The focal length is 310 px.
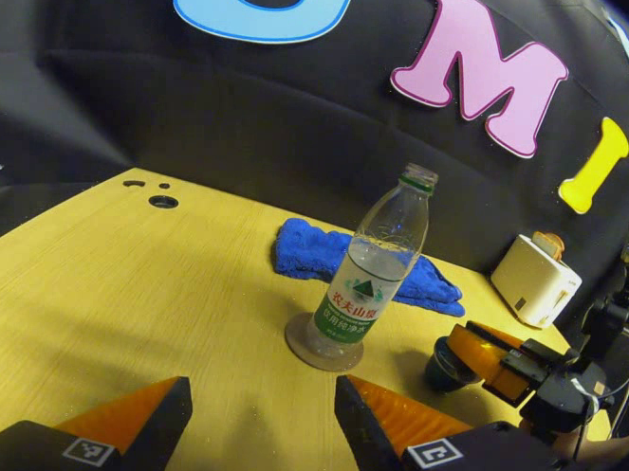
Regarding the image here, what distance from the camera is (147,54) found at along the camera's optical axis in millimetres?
399

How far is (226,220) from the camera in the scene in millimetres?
509

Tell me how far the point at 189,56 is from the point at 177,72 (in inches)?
1.62

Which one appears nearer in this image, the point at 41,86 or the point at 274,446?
the point at 274,446

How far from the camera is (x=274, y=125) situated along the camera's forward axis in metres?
0.513

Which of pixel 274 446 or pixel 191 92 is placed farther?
pixel 191 92

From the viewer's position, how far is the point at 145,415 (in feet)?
0.282

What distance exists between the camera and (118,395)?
16.8 cm

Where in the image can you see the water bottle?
(375, 277)

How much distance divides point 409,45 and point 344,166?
0.295m

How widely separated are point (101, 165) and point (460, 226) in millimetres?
810

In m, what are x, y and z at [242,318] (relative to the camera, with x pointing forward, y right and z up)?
(0.314, -0.077, -0.104)

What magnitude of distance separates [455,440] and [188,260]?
36.8cm

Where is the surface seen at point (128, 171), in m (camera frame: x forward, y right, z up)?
(0.556, -0.396, 0.166)

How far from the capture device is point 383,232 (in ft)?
0.804

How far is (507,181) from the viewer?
573 mm

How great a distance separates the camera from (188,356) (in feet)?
0.780

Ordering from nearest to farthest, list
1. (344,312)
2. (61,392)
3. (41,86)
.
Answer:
1. (61,392)
2. (344,312)
3. (41,86)
